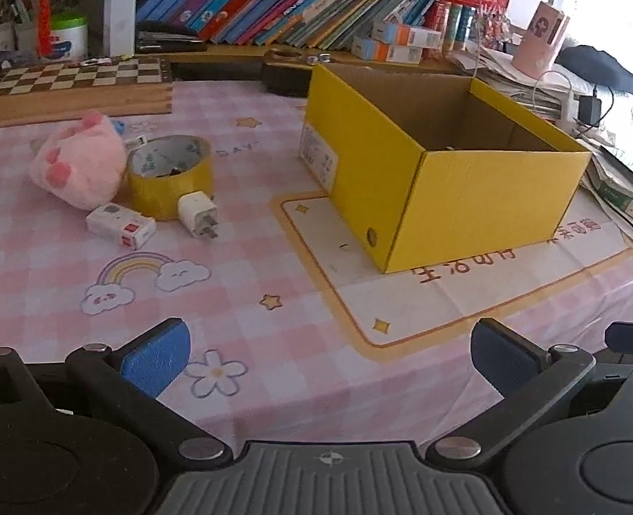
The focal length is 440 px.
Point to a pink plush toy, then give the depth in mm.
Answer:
(79,165), 323 mm

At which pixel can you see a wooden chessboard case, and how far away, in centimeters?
(75, 89), 47.8 centimeters

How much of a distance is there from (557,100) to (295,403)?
0.817 meters

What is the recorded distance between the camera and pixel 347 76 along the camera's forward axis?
0.460 m

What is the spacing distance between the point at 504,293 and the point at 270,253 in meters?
0.215

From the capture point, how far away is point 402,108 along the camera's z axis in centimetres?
51.6

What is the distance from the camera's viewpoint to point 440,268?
1.279ft

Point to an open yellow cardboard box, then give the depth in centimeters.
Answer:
(468, 203), 35.1 centimeters

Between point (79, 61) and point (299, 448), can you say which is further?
point (79, 61)

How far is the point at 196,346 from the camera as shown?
28.3 cm

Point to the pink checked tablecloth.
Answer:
(240, 297)

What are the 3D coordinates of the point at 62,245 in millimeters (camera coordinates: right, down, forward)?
(-217, -6, 329)

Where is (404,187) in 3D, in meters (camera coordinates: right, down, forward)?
(0.066, -0.052, 0.321)

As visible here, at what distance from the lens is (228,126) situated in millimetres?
547

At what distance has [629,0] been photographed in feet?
4.020

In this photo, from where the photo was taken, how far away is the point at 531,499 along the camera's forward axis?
48mm

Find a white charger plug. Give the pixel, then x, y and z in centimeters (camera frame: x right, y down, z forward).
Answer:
(197, 214), at (-9.9, -3.5, 35.5)

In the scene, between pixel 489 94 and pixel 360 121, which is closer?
pixel 360 121

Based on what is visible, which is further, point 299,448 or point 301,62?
point 301,62

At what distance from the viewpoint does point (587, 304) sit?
38.3 cm

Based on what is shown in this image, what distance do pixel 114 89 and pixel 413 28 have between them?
595 millimetres

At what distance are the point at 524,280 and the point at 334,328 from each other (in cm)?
20.7
